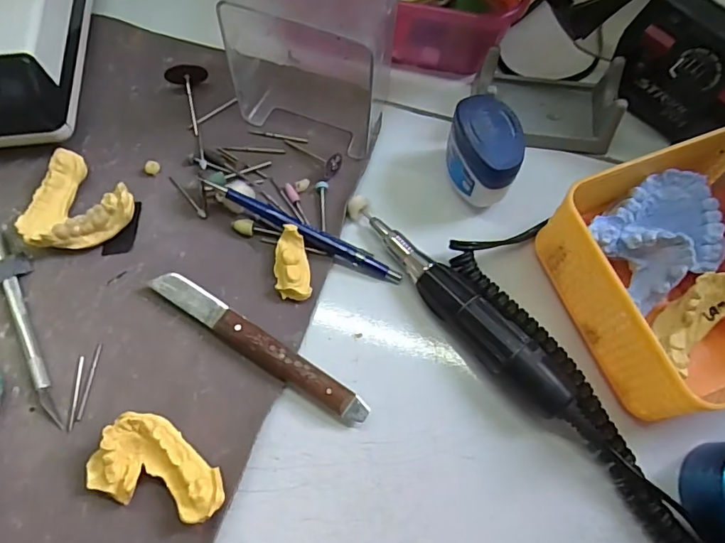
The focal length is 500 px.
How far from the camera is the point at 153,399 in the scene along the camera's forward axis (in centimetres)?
28.5

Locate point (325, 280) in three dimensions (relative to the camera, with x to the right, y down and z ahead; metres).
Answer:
(-0.023, 0.006, 0.314)

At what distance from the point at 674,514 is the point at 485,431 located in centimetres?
10.0

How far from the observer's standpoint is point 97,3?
389 mm

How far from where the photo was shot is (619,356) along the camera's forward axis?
266 millimetres

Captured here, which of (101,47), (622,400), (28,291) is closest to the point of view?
(622,400)

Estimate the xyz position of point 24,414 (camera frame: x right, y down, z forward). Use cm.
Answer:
(-19.3, 8.1, 28.3)

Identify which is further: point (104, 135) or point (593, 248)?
point (104, 135)

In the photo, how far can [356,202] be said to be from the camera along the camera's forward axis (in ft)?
1.06

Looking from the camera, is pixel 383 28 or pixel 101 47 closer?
pixel 383 28

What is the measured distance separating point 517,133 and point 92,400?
0.29 metres

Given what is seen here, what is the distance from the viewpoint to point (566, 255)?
28.3 centimetres

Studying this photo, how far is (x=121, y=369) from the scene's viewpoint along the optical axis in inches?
11.49

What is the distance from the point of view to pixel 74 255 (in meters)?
0.32

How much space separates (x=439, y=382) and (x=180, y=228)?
0.19 metres

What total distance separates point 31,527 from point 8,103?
0.806 ft

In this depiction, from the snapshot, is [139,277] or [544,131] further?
[544,131]

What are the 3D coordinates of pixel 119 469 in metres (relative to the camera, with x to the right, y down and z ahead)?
(-0.129, 0.105, 0.262)

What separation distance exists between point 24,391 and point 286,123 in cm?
23.7

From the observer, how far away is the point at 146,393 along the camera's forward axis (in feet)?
0.94

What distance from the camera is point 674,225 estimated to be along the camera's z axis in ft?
0.97

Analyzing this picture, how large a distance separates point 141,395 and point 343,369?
117mm

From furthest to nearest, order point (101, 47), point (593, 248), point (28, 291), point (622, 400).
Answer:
1. point (101, 47)
2. point (28, 291)
3. point (622, 400)
4. point (593, 248)
